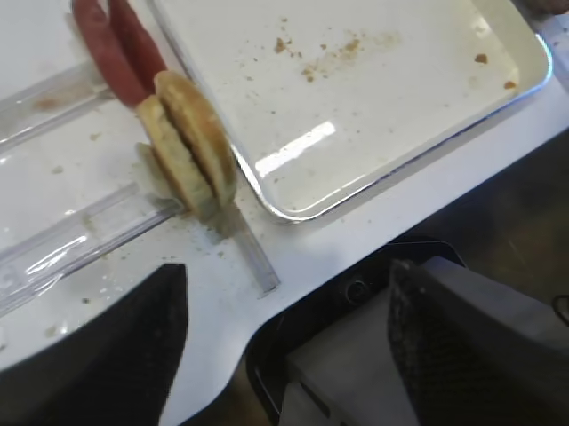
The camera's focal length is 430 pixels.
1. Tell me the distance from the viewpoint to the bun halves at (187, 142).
248 millimeters
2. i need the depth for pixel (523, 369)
66 millimeters
